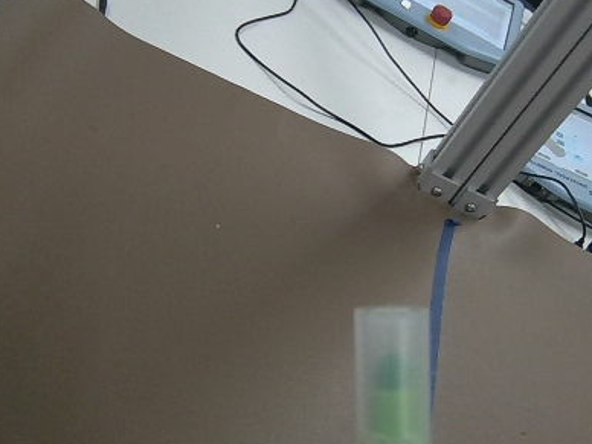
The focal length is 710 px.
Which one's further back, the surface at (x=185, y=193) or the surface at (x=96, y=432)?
the surface at (x=185, y=193)

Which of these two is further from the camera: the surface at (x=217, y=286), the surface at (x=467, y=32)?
the surface at (x=467, y=32)

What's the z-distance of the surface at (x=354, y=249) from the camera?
roughly 52.2 cm

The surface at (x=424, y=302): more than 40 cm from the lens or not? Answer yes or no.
yes

